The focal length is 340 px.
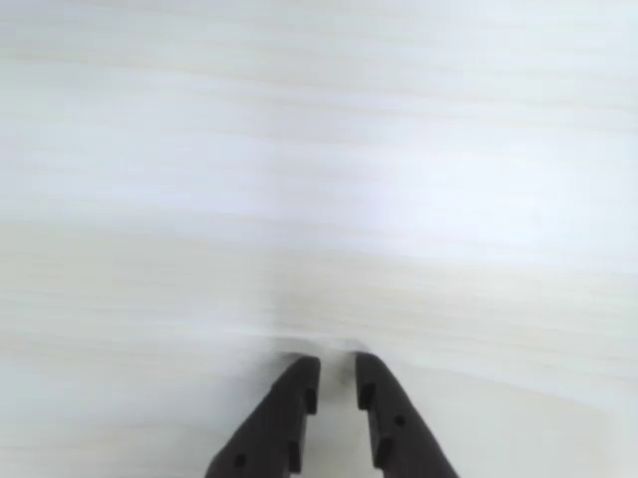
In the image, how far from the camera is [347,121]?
0.403 ft

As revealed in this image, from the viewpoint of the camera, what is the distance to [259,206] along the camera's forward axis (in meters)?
0.125

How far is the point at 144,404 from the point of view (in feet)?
0.424

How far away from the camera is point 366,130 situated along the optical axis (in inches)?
4.83

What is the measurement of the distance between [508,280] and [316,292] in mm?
68

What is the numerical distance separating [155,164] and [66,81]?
0.045 metres

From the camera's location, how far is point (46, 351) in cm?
13.0

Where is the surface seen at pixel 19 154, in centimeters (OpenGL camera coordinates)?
(-10.1, 4.0, -12.8)

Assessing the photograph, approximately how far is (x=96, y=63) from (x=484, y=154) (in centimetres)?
14.3

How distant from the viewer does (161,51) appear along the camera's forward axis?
0.125 m

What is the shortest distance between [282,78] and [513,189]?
0.296ft

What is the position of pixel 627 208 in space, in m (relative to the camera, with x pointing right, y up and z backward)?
(0.118, 0.019, -0.120)

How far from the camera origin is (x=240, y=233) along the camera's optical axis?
4.95 inches

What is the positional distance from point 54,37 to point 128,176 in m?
0.059

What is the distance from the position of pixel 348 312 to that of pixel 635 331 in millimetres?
103

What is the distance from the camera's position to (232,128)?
12.5 centimetres

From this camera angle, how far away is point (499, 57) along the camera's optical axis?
0.395ft

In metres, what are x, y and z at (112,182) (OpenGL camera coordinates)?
(-0.066, 0.029, -0.127)
